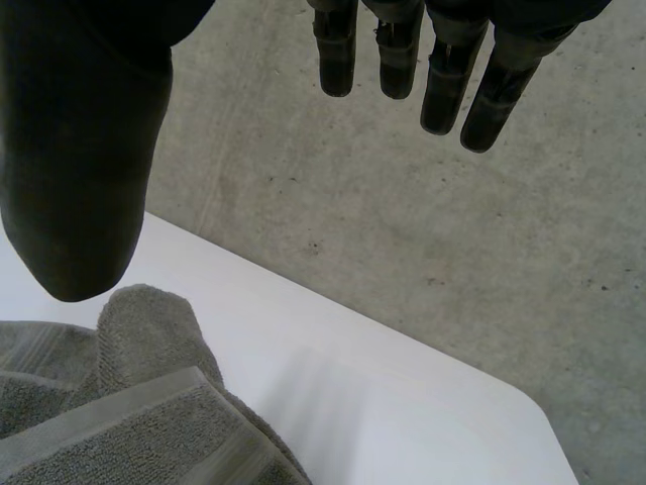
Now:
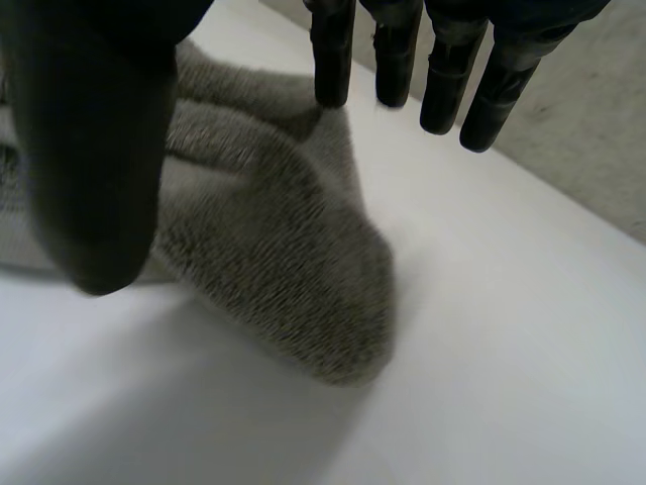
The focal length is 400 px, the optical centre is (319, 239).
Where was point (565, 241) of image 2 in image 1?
[340, 362]
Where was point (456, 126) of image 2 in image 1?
[252, 267]
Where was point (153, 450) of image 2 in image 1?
out of view
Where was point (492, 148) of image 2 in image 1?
[285, 279]
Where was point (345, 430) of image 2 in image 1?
out of view
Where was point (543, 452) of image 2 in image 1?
out of view
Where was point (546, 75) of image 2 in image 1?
[310, 220]
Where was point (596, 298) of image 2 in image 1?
[359, 412]
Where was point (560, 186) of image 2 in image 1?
[343, 301]
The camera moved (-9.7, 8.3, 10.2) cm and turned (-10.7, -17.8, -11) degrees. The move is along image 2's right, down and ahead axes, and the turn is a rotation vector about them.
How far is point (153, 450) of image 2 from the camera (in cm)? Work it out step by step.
Same point in image 1: out of view, so can't triangulate
Depth by eye ≈ 17.3 cm
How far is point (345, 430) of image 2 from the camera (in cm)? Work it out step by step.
Same point in image 1: out of view, so can't triangulate
Depth by eye ≈ 20.6 cm
